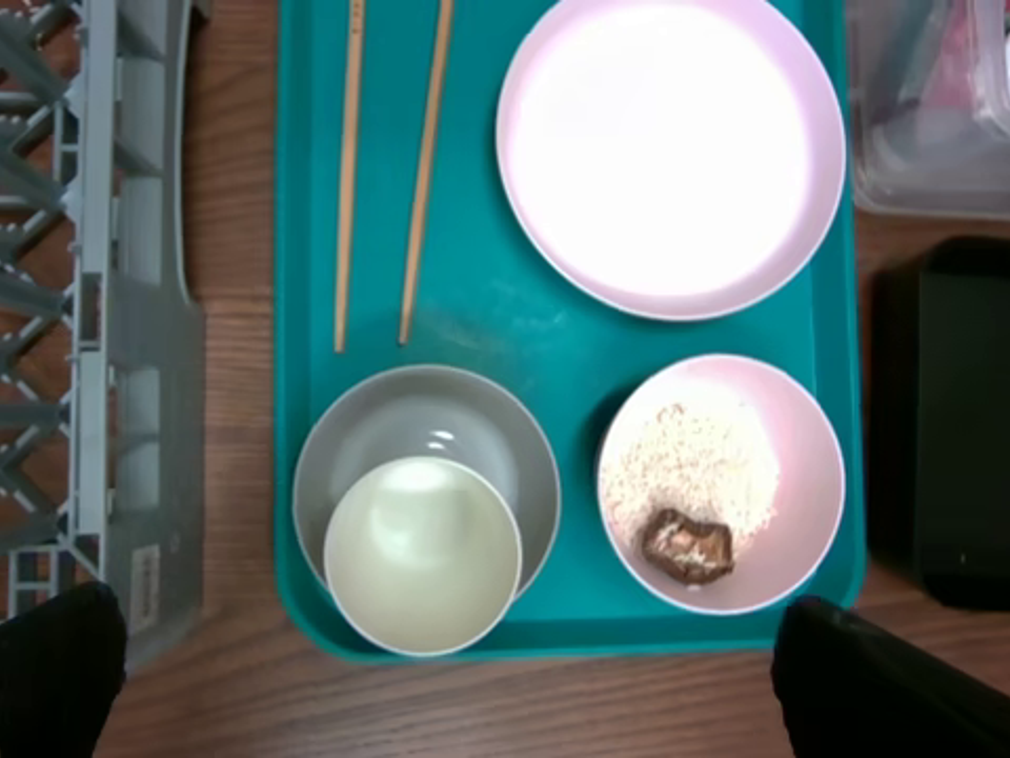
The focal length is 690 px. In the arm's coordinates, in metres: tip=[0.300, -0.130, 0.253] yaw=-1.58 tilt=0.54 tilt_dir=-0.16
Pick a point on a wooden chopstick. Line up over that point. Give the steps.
Wooden chopstick: pixel (430, 137)
Spot straight below the gripper: (407, 501)
Error right in the picture ≈ 0.010 m
Error up in the picture ≈ 0.180 m
Picture right, in the arm's axes = (cos(yaw), sin(yaw)) = (cos(-1.58), sin(-1.58)) = (-0.009, -1.000)
Picture up, in the arm's axes = (-sin(yaw), cos(yaw)) = (1.000, -0.009)
Move = error right × picture right + error up × picture up = 0.010 × (-0.009, -1.000) + 0.180 × (1.000, -0.009) = (0.180, -0.012) m
Target = tip + move = (0.300, -0.130) + (0.180, -0.012) = (0.480, -0.142) m
Length of the move = √(0.180² + (-0.012)²) = 0.180 m
Lined up before the move (within 0.02 m)? 0.180 ≥ 0.02, so no
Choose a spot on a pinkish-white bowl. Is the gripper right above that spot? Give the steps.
Pinkish-white bowl: pixel (672, 146)
Spot straight below the gripper: (407, 501)
Error right in the picture ≈ 0.141 m
Error up in the picture ≈ 0.181 m
Picture right, in the arm's axes = (cos(yaw), sin(yaw)) = (cos(-1.58), sin(-1.58)) = (-0.009, -1.000)
Picture up, in the arm's axes = (-sin(yaw), cos(yaw)) = (1.000, -0.009)
Move = error right × picture right + error up × picture up = 0.141 × (-0.009, -1.000) + 0.181 × (1.000, -0.009) = (0.180, -0.143) m
Target = tip + move = (0.300, -0.130) + (0.180, -0.143) = (0.480, -0.273) m
Length of the move = √(0.180² + (-0.143)²) = 0.230 m
Lined up (within 0.02 m)? 0.230 ≥ 0.02, so no
